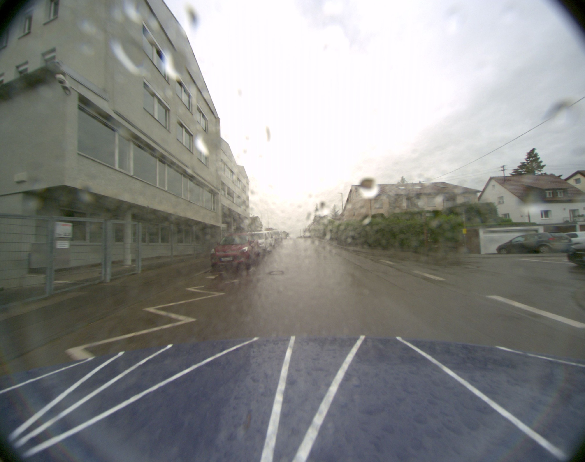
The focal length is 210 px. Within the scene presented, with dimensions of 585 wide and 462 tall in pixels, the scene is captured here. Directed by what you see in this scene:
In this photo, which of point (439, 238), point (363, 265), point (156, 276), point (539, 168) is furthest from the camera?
point (539, 168)

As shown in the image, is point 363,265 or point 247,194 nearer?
point 363,265

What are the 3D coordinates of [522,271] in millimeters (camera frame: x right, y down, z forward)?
(8632, 1423, 7740)

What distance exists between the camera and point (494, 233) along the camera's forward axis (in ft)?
58.0

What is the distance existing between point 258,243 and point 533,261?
583 inches

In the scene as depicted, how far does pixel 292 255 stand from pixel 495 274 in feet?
33.4

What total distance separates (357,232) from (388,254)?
18.8 ft

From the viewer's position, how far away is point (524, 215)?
2869cm

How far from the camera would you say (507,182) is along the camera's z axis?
104ft

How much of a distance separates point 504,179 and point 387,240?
32.5m

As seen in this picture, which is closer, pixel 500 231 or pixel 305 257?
pixel 305 257

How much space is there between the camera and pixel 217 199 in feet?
71.7

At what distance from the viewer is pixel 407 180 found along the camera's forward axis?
5513 centimetres

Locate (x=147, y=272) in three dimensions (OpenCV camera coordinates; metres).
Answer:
(-6.62, 1.77, 9.28)

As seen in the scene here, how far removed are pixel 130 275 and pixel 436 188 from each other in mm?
37866

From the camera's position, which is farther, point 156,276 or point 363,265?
point 363,265

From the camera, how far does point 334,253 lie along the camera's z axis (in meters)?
15.9

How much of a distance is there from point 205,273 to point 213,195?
552 inches

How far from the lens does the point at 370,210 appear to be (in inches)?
1115

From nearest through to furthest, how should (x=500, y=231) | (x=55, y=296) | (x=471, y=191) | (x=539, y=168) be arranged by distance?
(x=55, y=296), (x=500, y=231), (x=471, y=191), (x=539, y=168)

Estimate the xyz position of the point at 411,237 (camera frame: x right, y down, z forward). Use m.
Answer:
(8.16, 0.31, 14.28)

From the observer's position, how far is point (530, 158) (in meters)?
45.9

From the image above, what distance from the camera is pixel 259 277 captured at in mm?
7966
